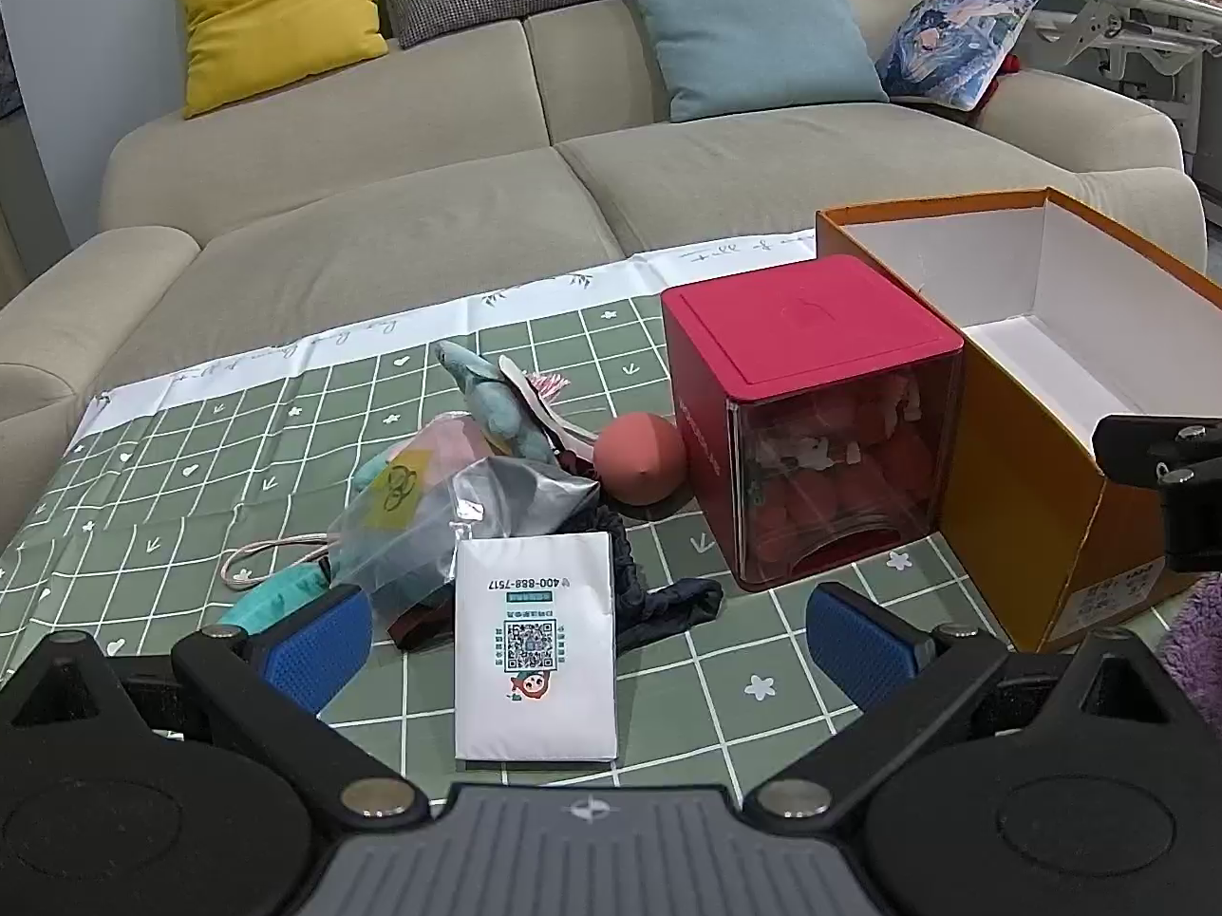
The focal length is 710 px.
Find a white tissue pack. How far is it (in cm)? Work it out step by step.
Pixel: (531, 600)
Endpoints: (454, 649), (614, 646)
Size in pixels = √((614 − 454)² + (649 − 646)²) = 160 px
Real size ≈ 6.8 cm
Depth = focal length × real size / size in pixels = 710 × 6.8 / 160 = 30.2 cm
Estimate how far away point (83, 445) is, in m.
0.597
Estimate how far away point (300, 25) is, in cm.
114.3
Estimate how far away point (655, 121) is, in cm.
126.8
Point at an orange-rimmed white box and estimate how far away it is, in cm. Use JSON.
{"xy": [1080, 321], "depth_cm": 44.0}
